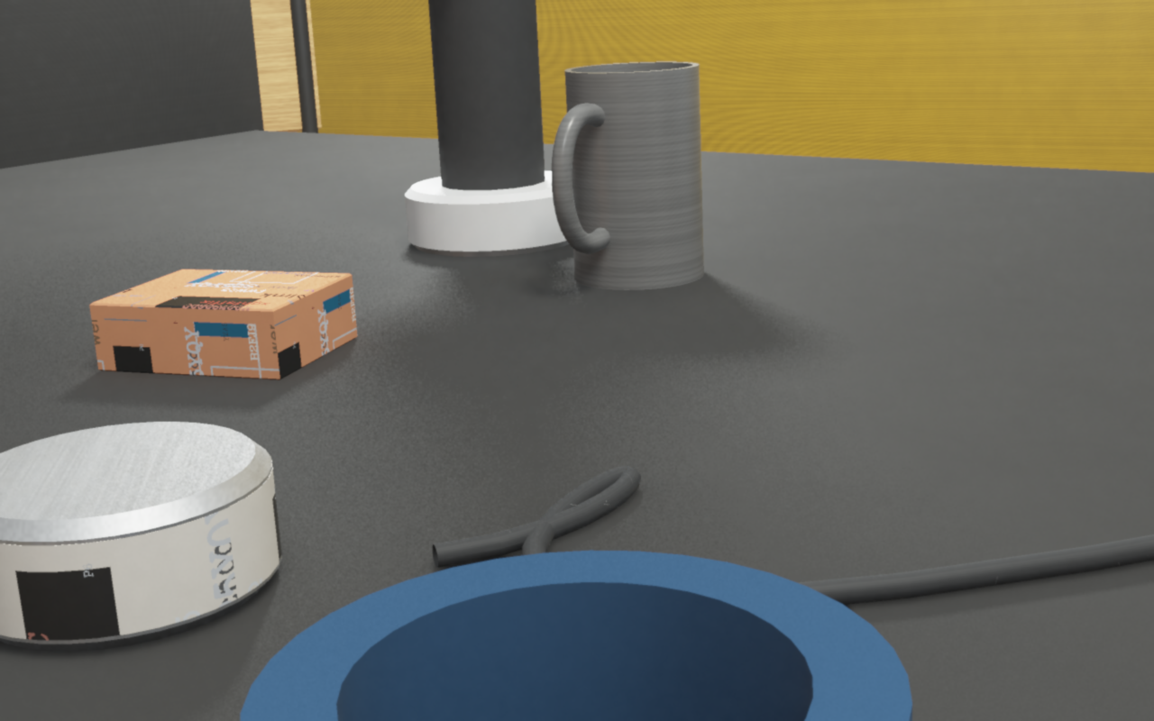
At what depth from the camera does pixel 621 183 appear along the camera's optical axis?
70.8 cm

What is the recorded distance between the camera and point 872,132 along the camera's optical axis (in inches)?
137.07

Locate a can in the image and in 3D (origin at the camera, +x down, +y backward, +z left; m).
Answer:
[132,533], at (0.042, -0.351, 0.108)

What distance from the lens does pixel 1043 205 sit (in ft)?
2.937

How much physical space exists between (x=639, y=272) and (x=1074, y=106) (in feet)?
9.212

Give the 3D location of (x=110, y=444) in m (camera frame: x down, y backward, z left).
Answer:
(0.024, -0.405, 0.131)

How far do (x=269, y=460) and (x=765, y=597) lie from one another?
0.182m

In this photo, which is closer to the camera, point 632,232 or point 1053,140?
point 632,232

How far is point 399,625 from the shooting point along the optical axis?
0.836 ft

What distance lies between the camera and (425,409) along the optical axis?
21.36 inches

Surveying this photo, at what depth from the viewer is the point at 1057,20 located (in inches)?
126.87

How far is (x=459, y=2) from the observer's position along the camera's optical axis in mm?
805

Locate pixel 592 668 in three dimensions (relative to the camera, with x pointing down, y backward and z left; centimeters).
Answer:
(5.8, -27.4, -0.3)

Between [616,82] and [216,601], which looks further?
[616,82]

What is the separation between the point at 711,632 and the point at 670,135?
47.2cm

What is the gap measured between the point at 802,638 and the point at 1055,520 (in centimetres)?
19.4

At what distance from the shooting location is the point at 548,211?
823 mm

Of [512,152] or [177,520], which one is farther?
[512,152]
